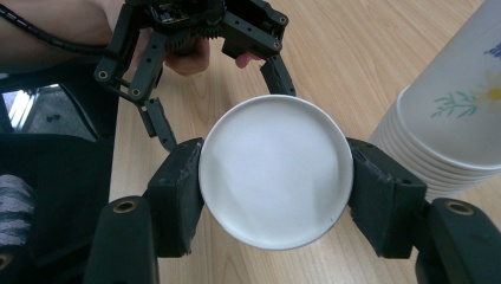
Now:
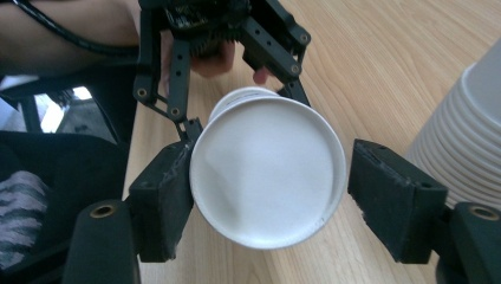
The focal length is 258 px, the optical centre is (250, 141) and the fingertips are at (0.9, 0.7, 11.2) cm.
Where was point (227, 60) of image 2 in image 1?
[204, 59]
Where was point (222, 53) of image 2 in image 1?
[199, 52]
